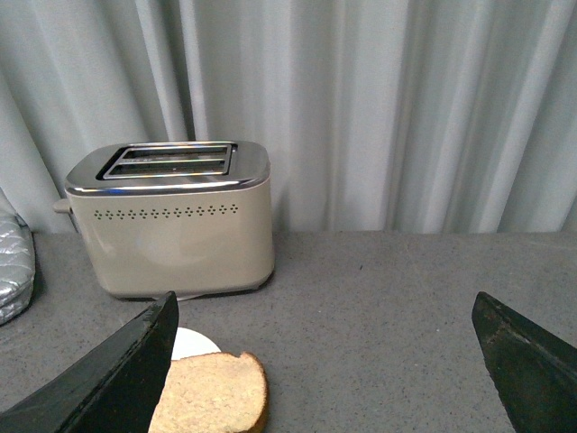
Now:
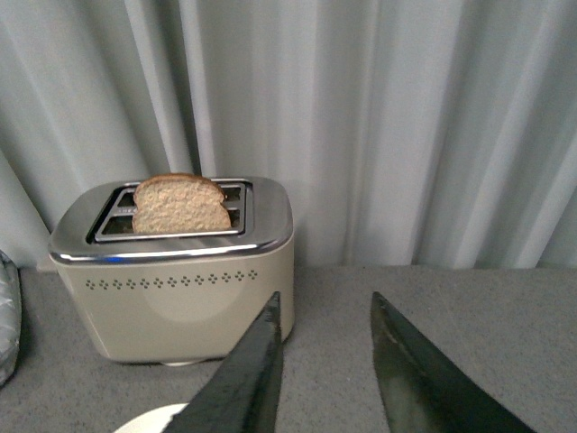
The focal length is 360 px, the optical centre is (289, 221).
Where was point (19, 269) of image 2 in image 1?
[33, 232]
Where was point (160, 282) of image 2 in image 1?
[156, 213]
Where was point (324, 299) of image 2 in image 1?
[303, 255]
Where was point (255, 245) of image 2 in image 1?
[236, 182]
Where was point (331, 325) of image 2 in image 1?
[307, 273]
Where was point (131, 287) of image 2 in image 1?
[132, 217]
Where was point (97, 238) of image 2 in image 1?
[105, 177]
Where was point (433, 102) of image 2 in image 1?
[392, 76]
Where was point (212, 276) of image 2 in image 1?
[200, 208]
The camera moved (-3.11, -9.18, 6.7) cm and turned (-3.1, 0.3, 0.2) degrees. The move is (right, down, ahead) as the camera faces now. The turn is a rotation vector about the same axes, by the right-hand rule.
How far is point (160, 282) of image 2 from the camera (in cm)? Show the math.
Match in image 1: (156, 213)
Lens distortion: small
Without the rotation = (156, 213) rotated by (3.1, -0.3, -0.2) degrees = (153, 194)
Disparity in y = 194 - 282 = -88 px
Pixels from centre = 194 - 221 = -27 px
Depth = (focal length × move down - pixels from centre × move ahead) / disparity = (360 × (-9.18) - (-27) × 6.7) / (-88) = (-3304.8 - (-180.9)) / (-88) = -3123.9 / (-88) = 35.5 cm
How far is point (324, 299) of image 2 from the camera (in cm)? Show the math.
Match in image 1: (303, 255)
Lens distortion: small
Without the rotation = (303, 255) rotated by (3.1, -0.3, -0.2) degrees = (301, 235)
Disparity in y = 235 - 299 = -64 px
Pixels from centre = 235 - 221 = 14 px
Depth = (focal length × move down - pixels from centre × move ahead) / disparity = (360 × (-9.18) - 14 × 6.7) / (-64) = (-3304.8 - 93.8) / (-64) = -3398.6 / (-64) = 53.1 cm
